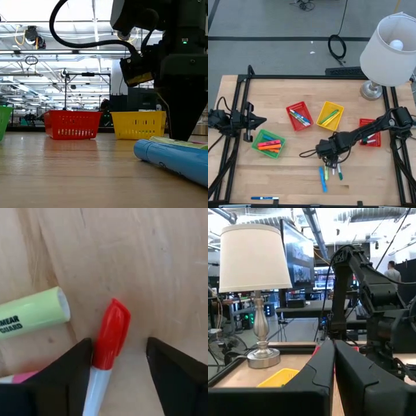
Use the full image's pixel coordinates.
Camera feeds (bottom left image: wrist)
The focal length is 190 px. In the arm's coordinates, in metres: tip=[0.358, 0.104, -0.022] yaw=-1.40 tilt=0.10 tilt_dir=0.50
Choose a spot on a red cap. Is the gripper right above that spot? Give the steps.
Red cap: at (112, 326)
Going straight down, the gripper lands at: (117, 344)
Error right in the picture ≈ -0.005 m
Error up in the picture ≈ 0.020 m
Picture right, in the arm's axes = (cos(yaw), sin(yaw)) = (cos(-1.40), sin(-1.40)) = (0.170, -0.985)
Picture up, in the arm's axes = (-sin(yaw), cos(yaw)) = (0.985, 0.170)
Move = error right × picture right + error up × picture up = -0.005 × (0.170, -0.985) + 0.020 × (0.985, 0.170) = (0.019, 0.008) m
Goal = tip + move = (0.358, 0.104) + (0.019, 0.008) = (0.377, 0.112) m
Distance to move = √(0.019² + 0.008²) = 0.021 m
Lined up (within 0.02 m)? 0.021 ≥ 0.02, so no
